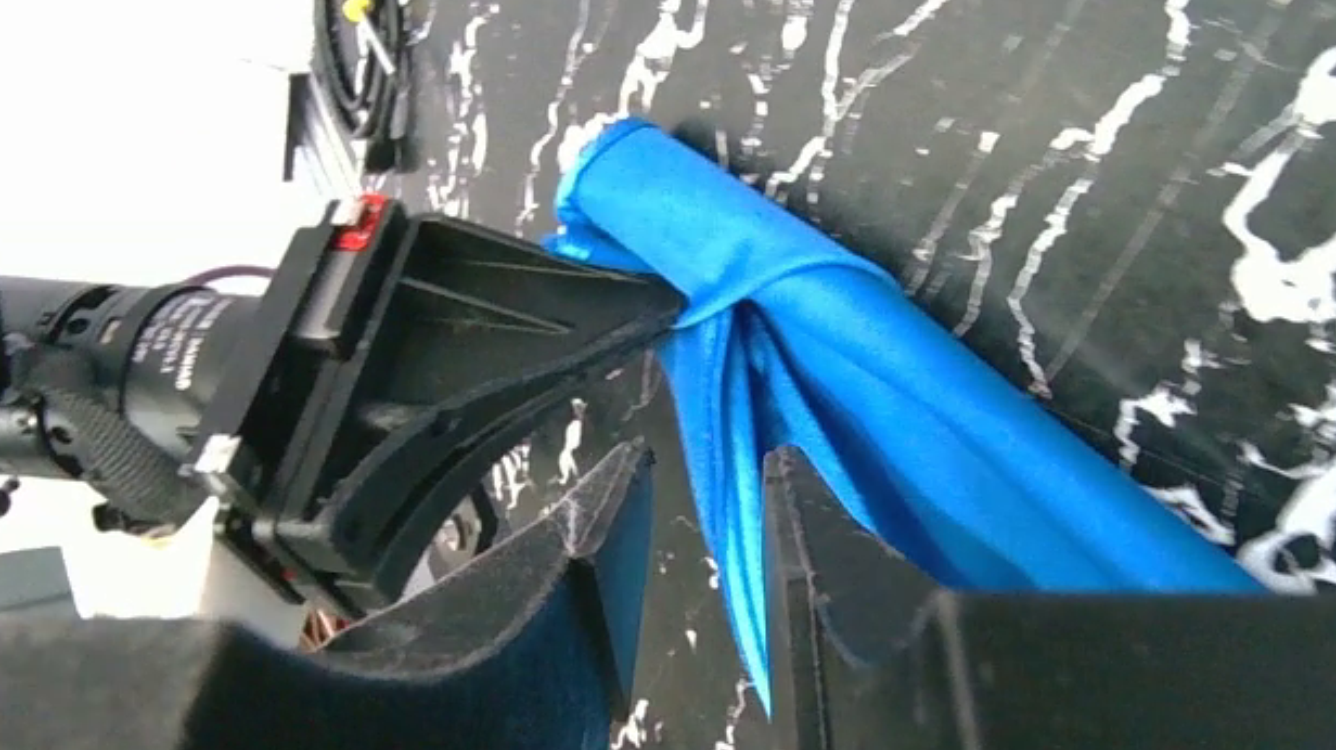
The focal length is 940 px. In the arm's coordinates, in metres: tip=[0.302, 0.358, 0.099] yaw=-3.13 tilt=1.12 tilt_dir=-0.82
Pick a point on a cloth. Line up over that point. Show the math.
Cloth: pixel (807, 363)
Spot straight below the gripper: (989, 409)
Gap right in the picture: about -0.055 m
Gap up in the picture: about 0.003 m
Picture right, in the arm's axes = (cos(yaw), sin(yaw)) = (cos(-3.13), sin(-3.13)) = (-1.000, -0.012)
Picture up, in the arm's axes = (-sin(yaw), cos(yaw)) = (0.012, -1.000)
Move = gap right * picture right + gap up * picture up = -0.055 * (-1.000, -0.012) + 0.003 * (0.012, -1.000) = (0.055, -0.002) m
Target = tip + move = (0.302, 0.358) + (0.055, -0.002) = (0.357, 0.356) m
Distance to move = sqrt(0.055^2 + (-0.002)^2) = 0.055 m
Lined up before the move (within 0.02 m)? 0.055 >= 0.02, so no
